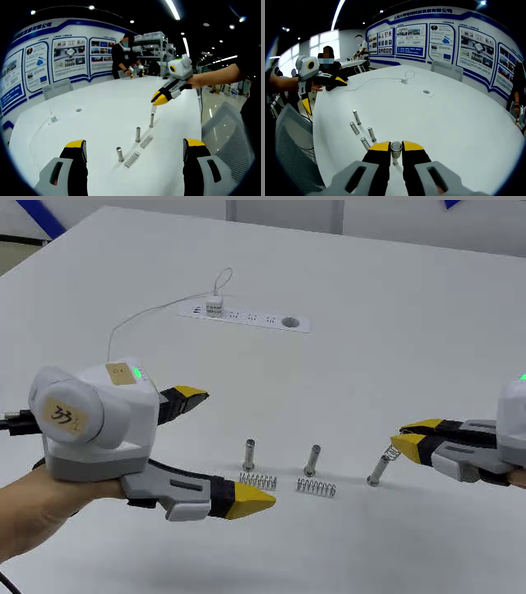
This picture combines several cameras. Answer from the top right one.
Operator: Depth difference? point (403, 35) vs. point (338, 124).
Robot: 188 cm.
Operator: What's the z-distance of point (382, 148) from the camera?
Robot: 8 cm.
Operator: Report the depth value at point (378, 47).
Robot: 324 cm.
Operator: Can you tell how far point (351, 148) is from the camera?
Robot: 19 cm.
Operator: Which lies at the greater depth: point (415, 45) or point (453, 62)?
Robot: Point (415, 45).
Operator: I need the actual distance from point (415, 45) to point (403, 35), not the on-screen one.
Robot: 61 cm.
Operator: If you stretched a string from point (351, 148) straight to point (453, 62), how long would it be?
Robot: 219 cm.
